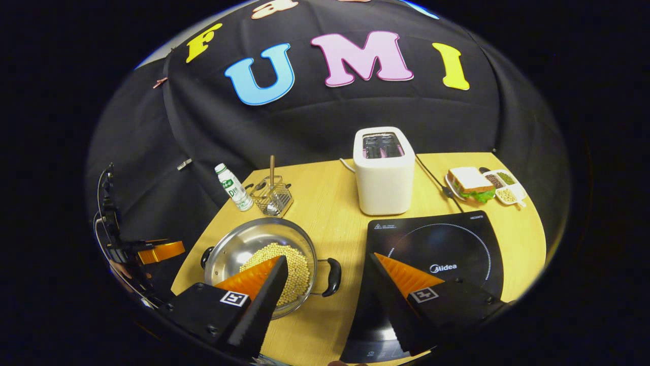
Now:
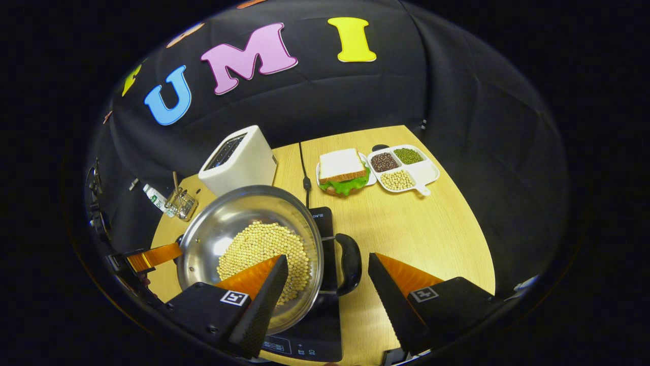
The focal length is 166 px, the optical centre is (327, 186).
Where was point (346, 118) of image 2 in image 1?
[443, 138]
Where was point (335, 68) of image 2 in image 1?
[440, 90]
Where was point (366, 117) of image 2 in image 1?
[458, 140]
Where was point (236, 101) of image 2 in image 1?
[347, 99]
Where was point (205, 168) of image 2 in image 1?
[363, 156]
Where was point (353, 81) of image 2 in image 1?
[453, 106]
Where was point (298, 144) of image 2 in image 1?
hidden
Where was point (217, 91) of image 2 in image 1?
[329, 83]
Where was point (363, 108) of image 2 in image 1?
[457, 131]
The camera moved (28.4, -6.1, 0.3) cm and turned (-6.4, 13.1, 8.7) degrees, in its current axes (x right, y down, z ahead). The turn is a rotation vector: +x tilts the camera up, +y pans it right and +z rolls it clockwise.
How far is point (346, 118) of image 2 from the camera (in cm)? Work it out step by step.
In image 1: (443, 138)
Lens distortion: too large to triangulate
Depth: about 69.6 cm
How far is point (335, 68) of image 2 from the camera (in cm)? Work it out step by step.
In image 1: (440, 90)
Lens distortion: too large to triangulate
Depth: about 50.6 cm
